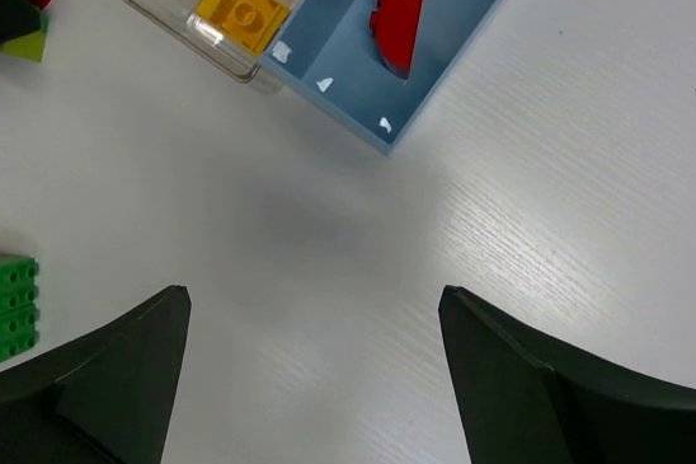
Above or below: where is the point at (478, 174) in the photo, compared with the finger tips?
above
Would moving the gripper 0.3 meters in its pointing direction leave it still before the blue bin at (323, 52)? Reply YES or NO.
NO
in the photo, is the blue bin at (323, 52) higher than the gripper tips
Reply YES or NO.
YES
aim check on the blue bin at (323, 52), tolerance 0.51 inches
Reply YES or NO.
NO
